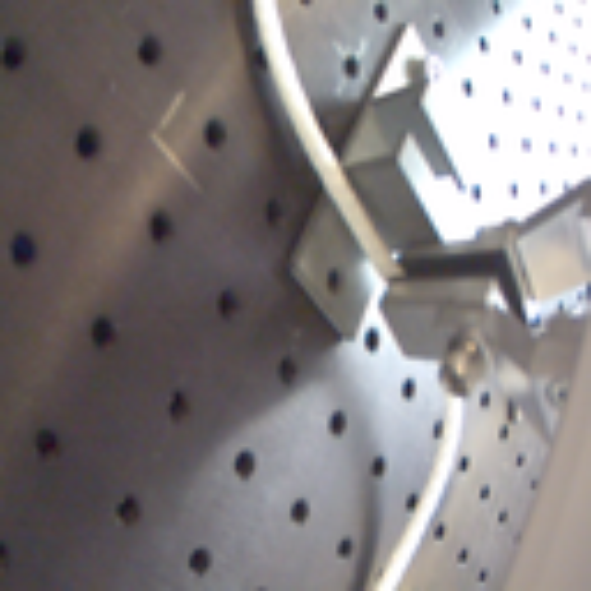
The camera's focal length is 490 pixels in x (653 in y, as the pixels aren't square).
the spot at (408, 177) observed depth (m): 0.129
the bracket near (371, 196) camera depth (m): 0.146
camera-to-spot at (394, 186) distance (m): 0.135
measured depth of the spot at (348, 228) (m): 0.147
depth to the spot at (256, 122) (m): 0.131
camera-nearest of the spot at (168, 417) and the spot at (436, 524): spot at (168, 417)
distance the bracket near (371, 196) to the spot at (348, 228) (m): 0.010
